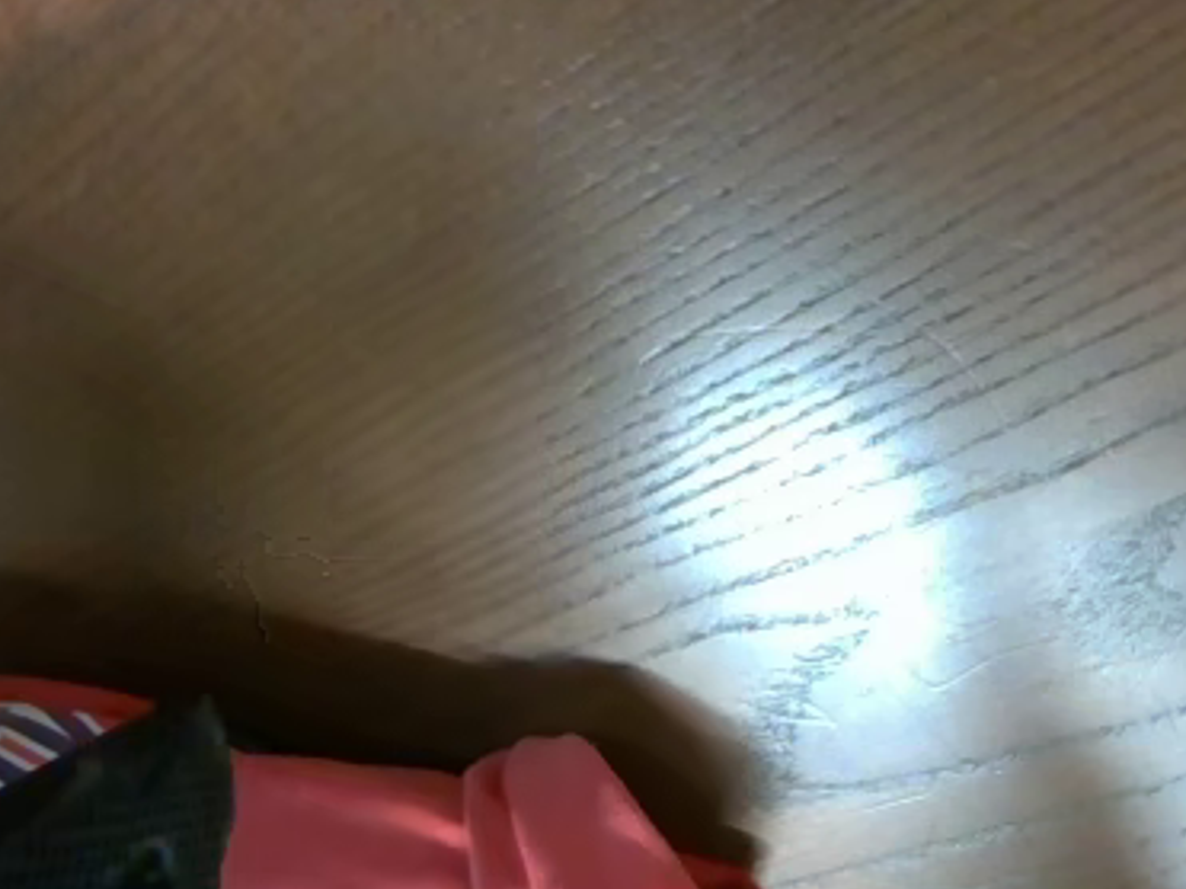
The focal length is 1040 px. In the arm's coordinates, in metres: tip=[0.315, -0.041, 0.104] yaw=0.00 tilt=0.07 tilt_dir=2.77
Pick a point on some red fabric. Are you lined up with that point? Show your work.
Red fabric: pixel (497, 868)
Where the gripper would land: (774, 338)
Error right in the image: about -0.056 m
Error up in the image: about -0.112 m
Image right, in the arm's axes = (cos(yaw), sin(yaw)) = (cos(0.00), sin(0.00)) = (1.000, 0.000)
Image up, in the arm's axes = (-sin(yaw), cos(yaw)) = (0.000, 1.000)
Move = error right * image right + error up * image up = -0.056 * (1.000, 0.000) + (-0.112) * (0.000, 1.000) = (-0.056, -0.112) m
New position = tip + move = (0.315, -0.041) + (-0.056, -0.112) = (0.259, -0.153) m
Distance to move = sqrt((-0.056)^2 + (-0.112)^2) = 0.125 m
Lined up (within 0.02 m)? 0.125 >= 0.02, so no
